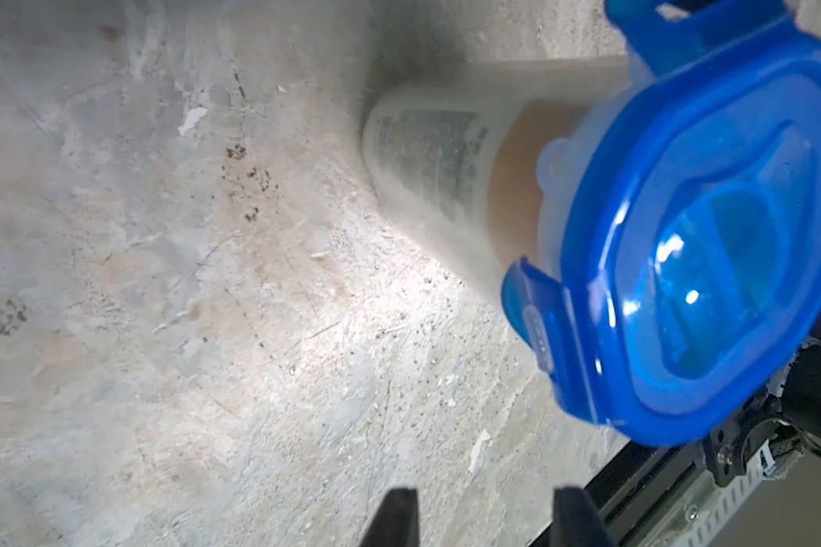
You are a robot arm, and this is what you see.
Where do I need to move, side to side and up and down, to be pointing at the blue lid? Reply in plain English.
4.9cm right and 4.6cm up in the gripper's own frame.

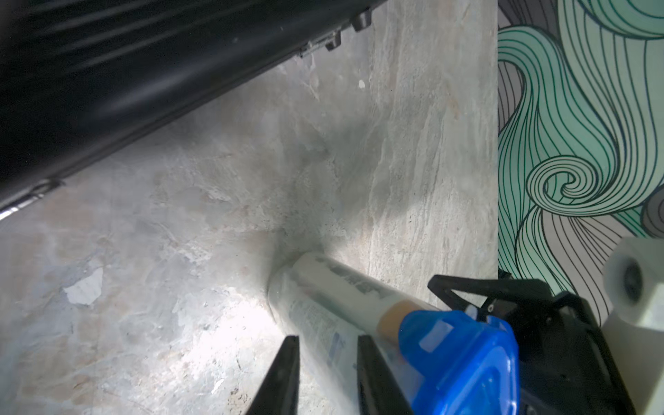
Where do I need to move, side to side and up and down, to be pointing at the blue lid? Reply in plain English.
5.5cm right and 0.2cm down in the gripper's own frame.

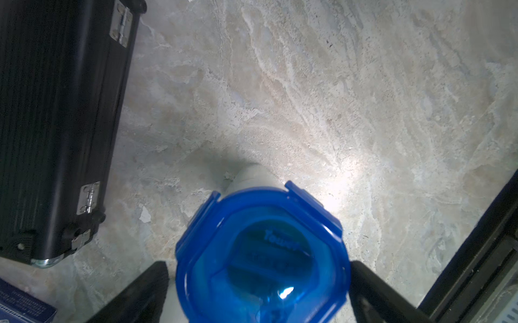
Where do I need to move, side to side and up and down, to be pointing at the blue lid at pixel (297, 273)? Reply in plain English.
2.2cm right and 0.0cm down in the gripper's own frame.

